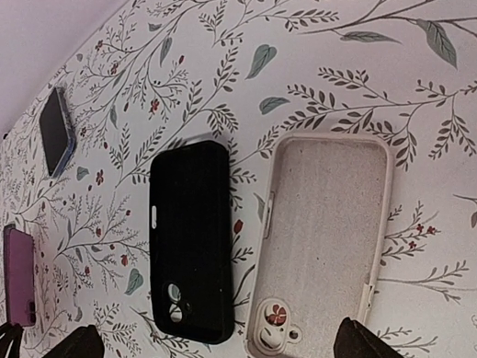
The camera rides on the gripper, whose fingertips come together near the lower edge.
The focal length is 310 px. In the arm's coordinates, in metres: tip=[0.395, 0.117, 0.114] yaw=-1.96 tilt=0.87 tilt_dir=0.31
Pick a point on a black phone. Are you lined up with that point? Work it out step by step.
Black phone: at (189, 176)
Where the gripper would land, going straight down: (322, 292)
Error right in the image ≈ -0.099 m
Error up in the image ≈ 0.086 m
Image right, in the arm's axes = (cos(yaw), sin(yaw)) = (cos(-1.96), sin(-1.96)) = (-0.379, -0.925)
Image up, in the arm's axes = (-sin(yaw), cos(yaw)) = (0.925, -0.379)
Move = error right × image right + error up × image up = -0.099 × (-0.379, -0.925) + 0.086 × (0.925, -0.379) = (0.117, 0.059) m
Target = tip + move = (0.395, 0.117) + (0.117, 0.059) = (0.512, 0.176) m
Length of the move = √(0.117² + 0.059²) = 0.131 m
Lined up (within 0.02 m)? 0.131 ≥ 0.02, so no
